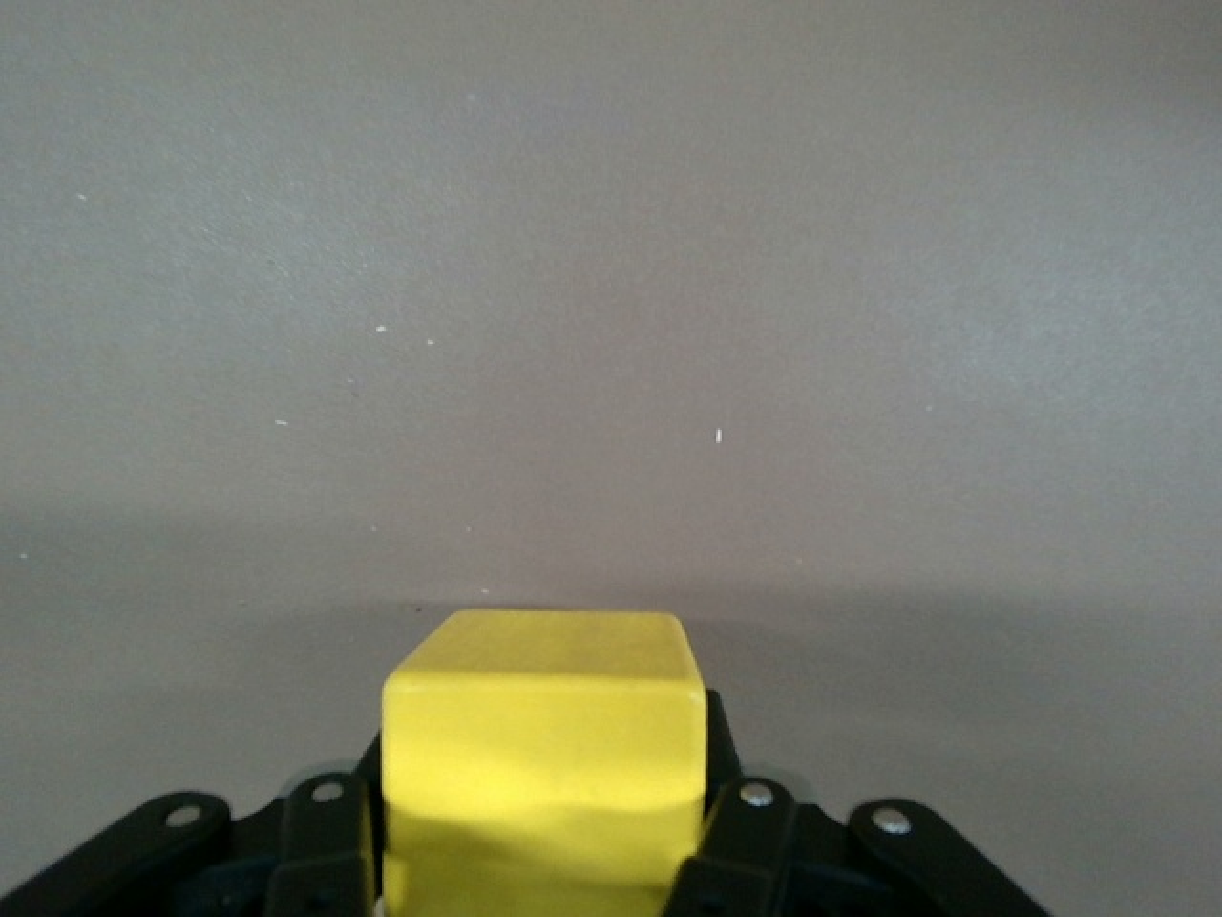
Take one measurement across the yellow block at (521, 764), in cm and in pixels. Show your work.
True size ≈ 4.8 cm
Endpoints: (382, 764), (703, 764)
Size in pixels = 703 - 382 = 321 px
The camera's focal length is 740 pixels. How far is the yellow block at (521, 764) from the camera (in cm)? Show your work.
Distance = focal length * true size / size in pixels = 740 * 4.8 / 321 = 11.1 cm
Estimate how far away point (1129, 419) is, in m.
0.192
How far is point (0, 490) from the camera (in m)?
0.188
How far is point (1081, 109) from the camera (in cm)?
18.8
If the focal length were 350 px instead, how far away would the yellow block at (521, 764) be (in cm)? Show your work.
Distance = focal length * true size / size in pixels = 350 * 4.8 / 321 = 5.2 cm
